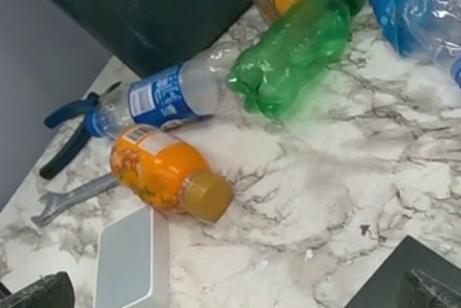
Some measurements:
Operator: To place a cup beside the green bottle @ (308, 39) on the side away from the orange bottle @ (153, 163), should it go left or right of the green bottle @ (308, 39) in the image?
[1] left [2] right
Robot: [2]
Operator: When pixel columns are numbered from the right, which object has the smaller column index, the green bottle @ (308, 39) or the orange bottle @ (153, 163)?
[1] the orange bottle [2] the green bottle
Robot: [2]
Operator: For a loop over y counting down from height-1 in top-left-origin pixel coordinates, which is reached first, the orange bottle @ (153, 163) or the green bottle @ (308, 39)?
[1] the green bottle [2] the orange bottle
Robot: [2]
